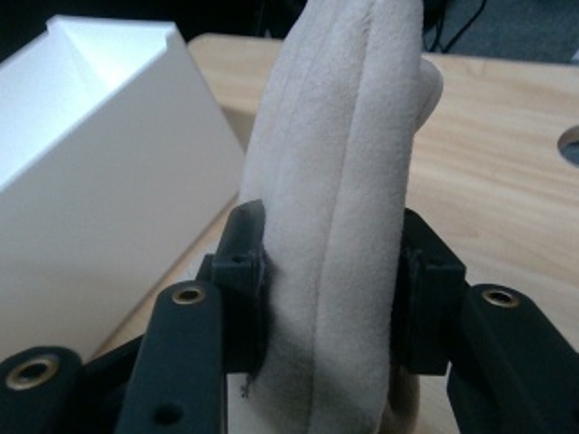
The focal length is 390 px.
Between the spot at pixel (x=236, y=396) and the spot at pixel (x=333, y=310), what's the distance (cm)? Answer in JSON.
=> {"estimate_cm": 3.1}
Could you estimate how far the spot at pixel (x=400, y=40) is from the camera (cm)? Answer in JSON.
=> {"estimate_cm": 7.0}
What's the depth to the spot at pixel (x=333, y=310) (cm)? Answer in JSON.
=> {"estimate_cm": 7.4}
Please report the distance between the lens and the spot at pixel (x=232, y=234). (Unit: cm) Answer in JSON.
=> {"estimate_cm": 8.8}
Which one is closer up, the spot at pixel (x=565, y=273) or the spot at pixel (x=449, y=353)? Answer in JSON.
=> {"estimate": "spot at pixel (x=449, y=353)"}
